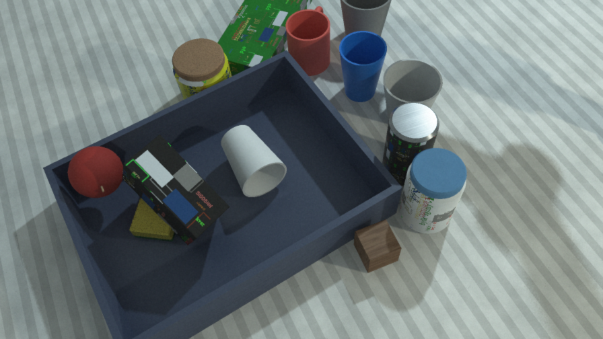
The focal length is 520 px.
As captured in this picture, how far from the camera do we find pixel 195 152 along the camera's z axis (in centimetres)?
81.9

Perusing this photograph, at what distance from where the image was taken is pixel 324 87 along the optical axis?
0.879 m

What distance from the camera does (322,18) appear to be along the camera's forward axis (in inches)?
33.91

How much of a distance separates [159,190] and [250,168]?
0.129 m

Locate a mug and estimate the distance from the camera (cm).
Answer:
(311, 49), 84.0 cm

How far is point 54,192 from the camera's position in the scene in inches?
27.93

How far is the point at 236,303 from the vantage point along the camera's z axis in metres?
0.669

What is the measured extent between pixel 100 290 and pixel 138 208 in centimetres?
14.5

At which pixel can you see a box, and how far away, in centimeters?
(173, 190), 66.0 centimeters

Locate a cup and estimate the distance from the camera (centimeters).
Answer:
[411, 83], 82.9 centimeters

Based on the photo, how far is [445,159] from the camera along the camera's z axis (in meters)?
0.658

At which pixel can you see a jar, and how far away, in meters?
(199, 66), 0.787 meters

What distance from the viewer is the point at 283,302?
690mm

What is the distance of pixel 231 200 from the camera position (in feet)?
2.529

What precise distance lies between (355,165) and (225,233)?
0.215m

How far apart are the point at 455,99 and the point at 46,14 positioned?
2.581ft

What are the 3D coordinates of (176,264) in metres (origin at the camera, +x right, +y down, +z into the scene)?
(-0.174, 0.132, 0.723)

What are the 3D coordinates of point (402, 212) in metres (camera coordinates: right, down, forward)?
(0.141, 0.061, 0.729)

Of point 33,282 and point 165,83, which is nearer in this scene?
point 33,282

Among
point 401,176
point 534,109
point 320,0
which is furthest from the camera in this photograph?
point 320,0

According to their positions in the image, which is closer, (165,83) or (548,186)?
(548,186)
